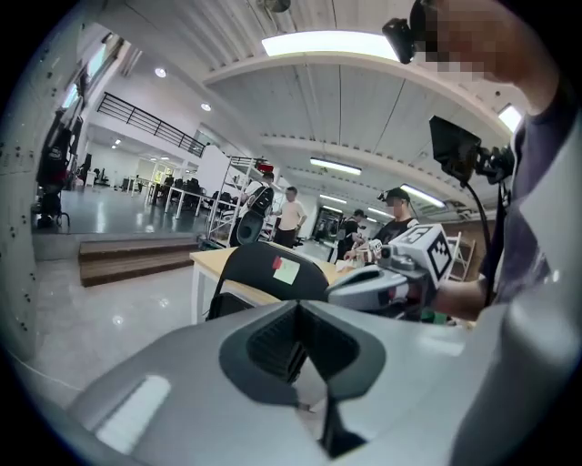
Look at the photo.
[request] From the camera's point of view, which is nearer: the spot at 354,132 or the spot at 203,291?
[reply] The spot at 203,291 is nearer the lens.
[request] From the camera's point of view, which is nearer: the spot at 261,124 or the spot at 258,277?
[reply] The spot at 258,277 is nearer the lens.
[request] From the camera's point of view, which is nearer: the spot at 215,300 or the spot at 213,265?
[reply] The spot at 215,300 is nearer the lens.
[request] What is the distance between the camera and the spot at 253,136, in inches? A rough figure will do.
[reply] It's roughly 109 inches from the lens.
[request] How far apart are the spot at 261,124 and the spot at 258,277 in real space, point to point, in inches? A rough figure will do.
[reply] Approximately 127 inches.
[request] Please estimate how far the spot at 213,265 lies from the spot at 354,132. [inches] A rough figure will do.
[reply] Close to 110 inches.
